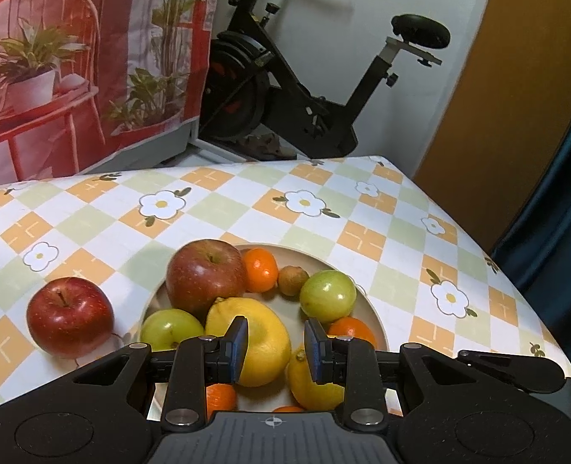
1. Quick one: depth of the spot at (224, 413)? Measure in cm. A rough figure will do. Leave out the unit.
6
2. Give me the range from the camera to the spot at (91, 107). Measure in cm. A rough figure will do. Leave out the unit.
73
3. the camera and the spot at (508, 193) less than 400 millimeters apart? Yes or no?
No.
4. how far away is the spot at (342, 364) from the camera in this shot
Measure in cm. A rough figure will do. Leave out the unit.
10
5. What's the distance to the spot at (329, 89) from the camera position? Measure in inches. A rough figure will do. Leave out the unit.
51
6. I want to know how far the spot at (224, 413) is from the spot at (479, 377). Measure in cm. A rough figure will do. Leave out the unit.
7
